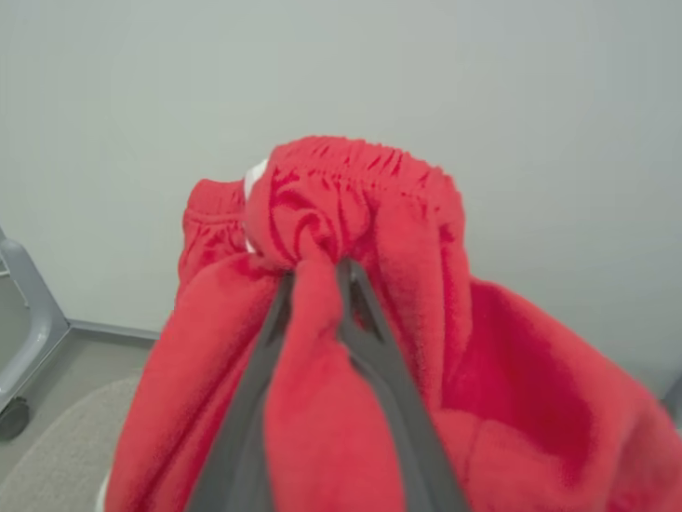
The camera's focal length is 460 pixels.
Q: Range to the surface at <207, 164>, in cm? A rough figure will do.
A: About 52 cm.
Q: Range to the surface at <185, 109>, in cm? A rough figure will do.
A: About 48 cm.
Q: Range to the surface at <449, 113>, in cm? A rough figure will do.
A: About 43 cm.
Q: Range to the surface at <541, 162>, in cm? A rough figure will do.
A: About 44 cm.
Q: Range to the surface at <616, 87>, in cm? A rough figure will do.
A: About 38 cm.
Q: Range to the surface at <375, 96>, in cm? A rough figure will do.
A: About 43 cm.
